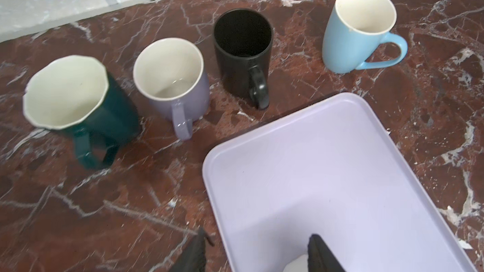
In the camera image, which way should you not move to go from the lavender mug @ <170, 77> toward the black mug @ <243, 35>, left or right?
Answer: Left.
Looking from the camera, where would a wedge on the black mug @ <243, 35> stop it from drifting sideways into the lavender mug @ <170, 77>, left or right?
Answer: Left.
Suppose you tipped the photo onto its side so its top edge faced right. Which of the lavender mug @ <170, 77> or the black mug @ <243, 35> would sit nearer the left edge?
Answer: The lavender mug.
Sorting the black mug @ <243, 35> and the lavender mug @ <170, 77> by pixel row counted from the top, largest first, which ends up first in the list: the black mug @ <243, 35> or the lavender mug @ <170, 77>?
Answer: The lavender mug.
